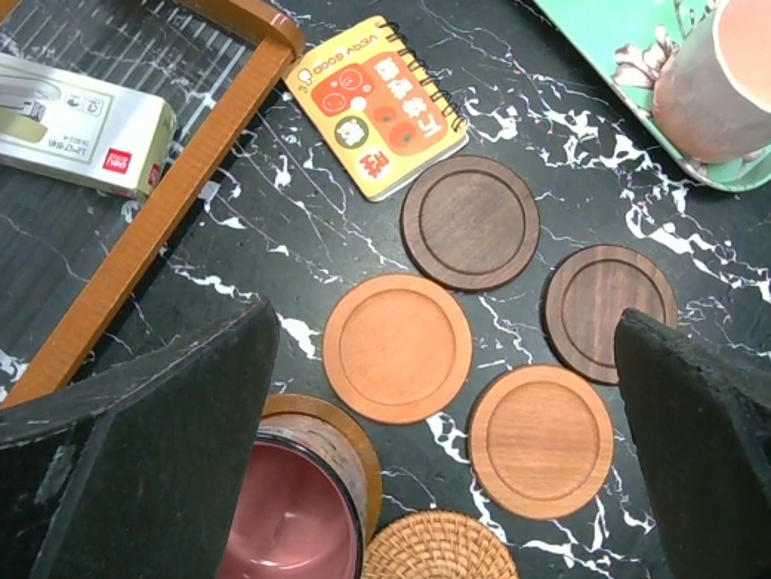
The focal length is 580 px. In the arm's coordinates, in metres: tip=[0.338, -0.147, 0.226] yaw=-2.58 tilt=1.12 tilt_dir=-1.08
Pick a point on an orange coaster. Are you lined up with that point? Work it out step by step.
Orange coaster: pixel (397, 347)
Going straight down, the gripper lands at: (398, 363)
Error right in the picture: about -0.001 m
Error up in the picture: about 0.009 m
Picture right, in the arm's axes = (cos(yaw), sin(yaw)) = (cos(-2.58), sin(-2.58)) = (-0.846, -0.533)
Picture up, in the arm's axes = (-sin(yaw), cos(yaw)) = (0.533, -0.846)
Move = error right * picture right + error up * picture up = -0.001 * (-0.846, -0.533) + 0.009 * (0.533, -0.846) = (0.006, -0.007) m
New position = tip + move = (0.338, -0.147) + (0.006, -0.007) = (0.344, -0.154) m
Distance to move = sqrt(0.006^2 + (-0.007)^2) = 0.009 m
Lined up (within 0.02 m)? 0.009 < 0.02, so yes
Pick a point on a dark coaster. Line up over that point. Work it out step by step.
Dark coaster: pixel (469, 222)
Going straight down, the gripper lands at: (398, 363)
Error right in the picture: about 0.042 m
Error up in the picture: about 0.088 m
Picture right, in the arm's axes = (cos(yaw), sin(yaw)) = (cos(-2.58), sin(-2.58)) = (-0.846, -0.533)
Picture up, in the arm's axes = (-sin(yaw), cos(yaw)) = (0.533, -0.846)
Move = error right * picture right + error up * picture up = 0.042 * (-0.846, -0.533) + 0.088 * (0.533, -0.846) = (0.011, -0.097) m
New position = tip + move = (0.338, -0.147) + (0.011, -0.097) = (0.349, -0.244) m
Distance to move = sqrt(0.011^2 + (-0.097)^2) = 0.098 m
Lined up before moving (within 0.02 m)? 0.098 >= 0.02, so no
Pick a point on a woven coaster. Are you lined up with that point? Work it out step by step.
Woven coaster: pixel (438, 560)
Going straight down, the gripper lands at: (398, 363)
Error right in the picture: about 0.026 m
Error up in the picture: about -0.110 m
Picture right, in the arm's axes = (cos(yaw), sin(yaw)) = (cos(-2.58), sin(-2.58)) = (-0.846, -0.533)
Picture up, in the arm's axes = (-sin(yaw), cos(yaw)) = (0.533, -0.846)
Move = error right * picture right + error up * picture up = 0.026 * (-0.846, -0.533) + (-0.110) * (0.533, -0.846) = (-0.081, 0.079) m
New position = tip + move = (0.338, -0.147) + (-0.081, 0.079) = (0.257, -0.068) m
Distance to move = sqrt((-0.081)^2 + 0.079^2) = 0.113 m
Lined up (within 0.02 m)? 0.113 >= 0.02, so no
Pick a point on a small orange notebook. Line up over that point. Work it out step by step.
Small orange notebook: pixel (376, 104)
Going straight down, the gripper lands at: (398, 363)
Error right in the picture: about -0.020 m
Error up in the picture: about 0.162 m
Picture right, in the arm's axes = (cos(yaw), sin(yaw)) = (cos(-2.58), sin(-2.58)) = (-0.846, -0.533)
Picture up, in the arm's axes = (-sin(yaw), cos(yaw)) = (0.533, -0.846)
Move = error right * picture right + error up * picture up = -0.020 * (-0.846, -0.533) + 0.162 * (0.533, -0.846) = (0.103, -0.126) m
New position = tip + move = (0.338, -0.147) + (0.103, -0.126) = (0.441, -0.273) m
Distance to move = sqrt(0.103^2 + (-0.126)^2) = 0.163 m
Lined up before moving (within 0.02 m)? 0.163 >= 0.02, so no
